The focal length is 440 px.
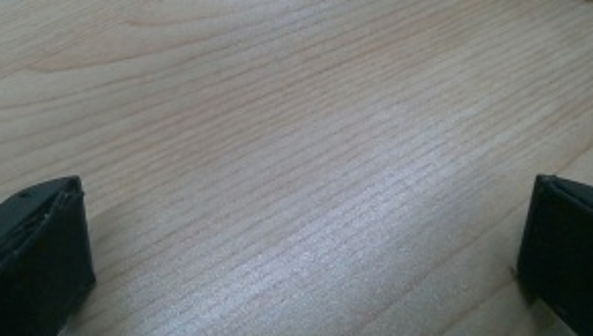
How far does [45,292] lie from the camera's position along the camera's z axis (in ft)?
0.222

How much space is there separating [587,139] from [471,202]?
0.129 feet

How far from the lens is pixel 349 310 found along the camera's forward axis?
0.320 feet

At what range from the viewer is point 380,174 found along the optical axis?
0.112 m

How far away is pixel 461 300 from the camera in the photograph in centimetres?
10.2

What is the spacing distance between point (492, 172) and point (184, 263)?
0.260ft

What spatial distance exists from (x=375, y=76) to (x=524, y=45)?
0.047 meters

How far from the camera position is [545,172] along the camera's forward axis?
4.64 inches

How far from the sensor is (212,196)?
104mm

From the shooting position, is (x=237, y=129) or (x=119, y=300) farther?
(x=237, y=129)

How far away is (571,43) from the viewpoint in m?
0.137

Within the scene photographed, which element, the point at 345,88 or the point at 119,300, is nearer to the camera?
the point at 119,300

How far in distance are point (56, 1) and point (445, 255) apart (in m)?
0.129

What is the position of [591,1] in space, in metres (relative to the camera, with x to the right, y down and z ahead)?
(0.091, -0.052, 0.145)

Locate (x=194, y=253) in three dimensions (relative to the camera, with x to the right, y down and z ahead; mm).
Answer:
(-23, 19, 98)

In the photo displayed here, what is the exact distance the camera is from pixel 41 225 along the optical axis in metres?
0.066

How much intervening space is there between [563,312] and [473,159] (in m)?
0.044

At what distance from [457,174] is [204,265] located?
66mm

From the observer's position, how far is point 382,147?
4.55 inches

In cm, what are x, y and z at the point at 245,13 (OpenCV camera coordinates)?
(-1.5, -4.6, 12.9)
